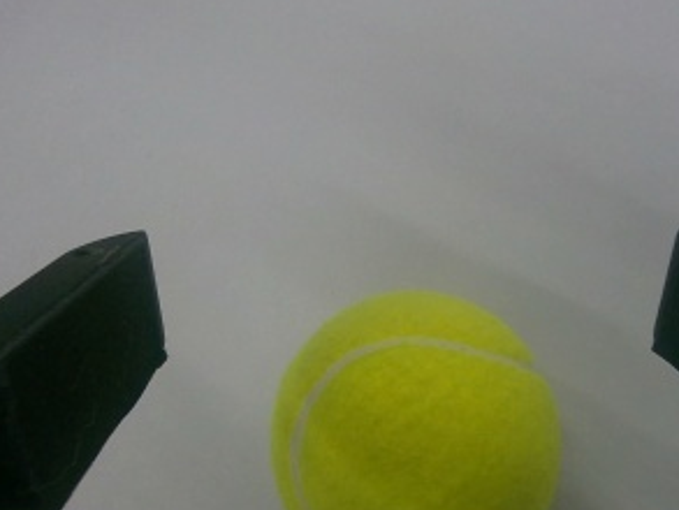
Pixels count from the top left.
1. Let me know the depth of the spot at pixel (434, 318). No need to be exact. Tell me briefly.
Roughly 0.10m.
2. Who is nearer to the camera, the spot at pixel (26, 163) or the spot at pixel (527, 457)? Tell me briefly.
The closer one is the spot at pixel (527, 457).
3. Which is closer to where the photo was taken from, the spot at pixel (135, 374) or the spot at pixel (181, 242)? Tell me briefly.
That would be the spot at pixel (135, 374).
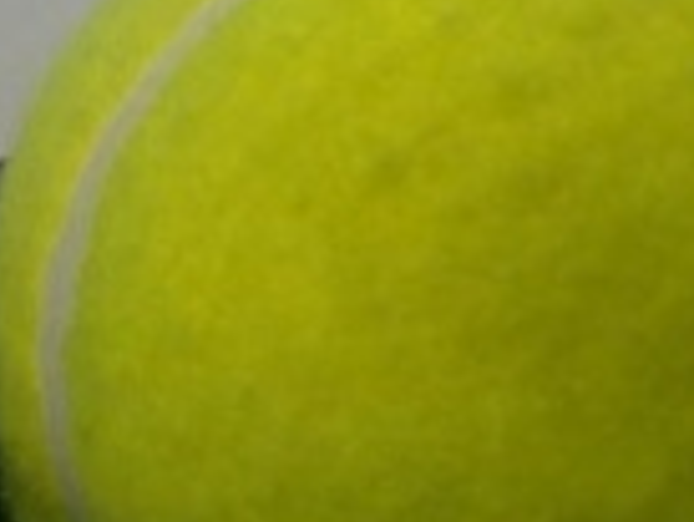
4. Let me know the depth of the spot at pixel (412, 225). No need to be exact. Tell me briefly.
Roughly 0.06m.
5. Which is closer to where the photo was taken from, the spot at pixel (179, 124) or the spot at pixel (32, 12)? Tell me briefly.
That would be the spot at pixel (179, 124).
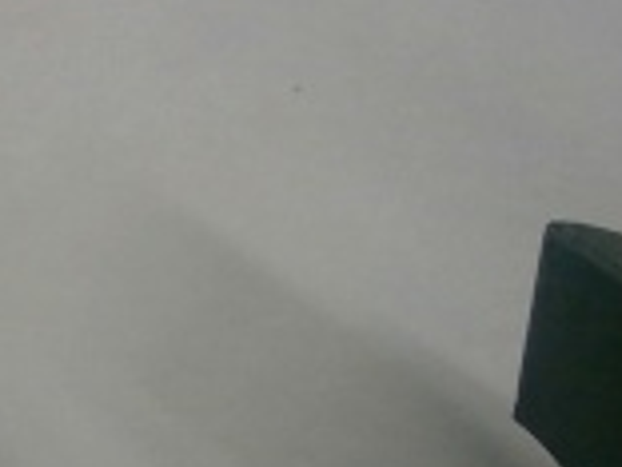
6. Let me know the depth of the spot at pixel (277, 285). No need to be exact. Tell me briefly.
Roughly 0.14m.
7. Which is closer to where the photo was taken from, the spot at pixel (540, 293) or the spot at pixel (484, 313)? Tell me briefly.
That would be the spot at pixel (540, 293).
